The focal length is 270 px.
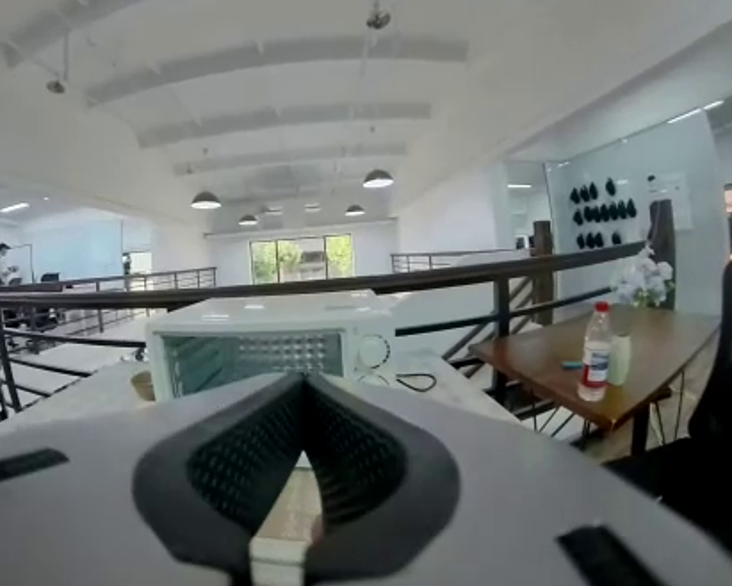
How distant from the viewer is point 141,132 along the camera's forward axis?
315.1cm

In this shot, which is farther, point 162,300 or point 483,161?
point 483,161

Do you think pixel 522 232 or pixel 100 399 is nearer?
pixel 100 399

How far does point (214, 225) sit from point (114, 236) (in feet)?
8.607

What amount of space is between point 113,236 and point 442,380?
6609mm

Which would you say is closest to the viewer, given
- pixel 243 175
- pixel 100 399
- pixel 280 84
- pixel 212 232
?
pixel 100 399

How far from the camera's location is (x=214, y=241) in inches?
253.79

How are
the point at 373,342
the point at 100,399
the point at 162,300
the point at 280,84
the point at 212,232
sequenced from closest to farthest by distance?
1. the point at 373,342
2. the point at 100,399
3. the point at 162,300
4. the point at 280,84
5. the point at 212,232

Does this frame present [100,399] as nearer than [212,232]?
Yes

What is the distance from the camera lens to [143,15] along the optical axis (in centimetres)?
113.7

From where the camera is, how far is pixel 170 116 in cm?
301.5

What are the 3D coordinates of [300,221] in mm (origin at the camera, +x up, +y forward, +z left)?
(1796, 6472, 1647)

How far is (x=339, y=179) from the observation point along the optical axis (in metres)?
6.145

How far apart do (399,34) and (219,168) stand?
168.30 inches

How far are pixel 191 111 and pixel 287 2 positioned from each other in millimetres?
2514

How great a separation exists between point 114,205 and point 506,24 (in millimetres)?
6577

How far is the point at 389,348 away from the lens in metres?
0.415

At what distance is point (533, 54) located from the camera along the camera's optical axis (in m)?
1.975

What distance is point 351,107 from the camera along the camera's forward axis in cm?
383.9

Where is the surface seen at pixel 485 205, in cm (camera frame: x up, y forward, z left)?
(126.4, 390.6, -185.9)

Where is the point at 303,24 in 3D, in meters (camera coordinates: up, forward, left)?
(2.919, 1.991, 0.547)

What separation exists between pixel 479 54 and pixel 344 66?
1904 mm

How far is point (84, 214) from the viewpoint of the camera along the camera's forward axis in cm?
353.3
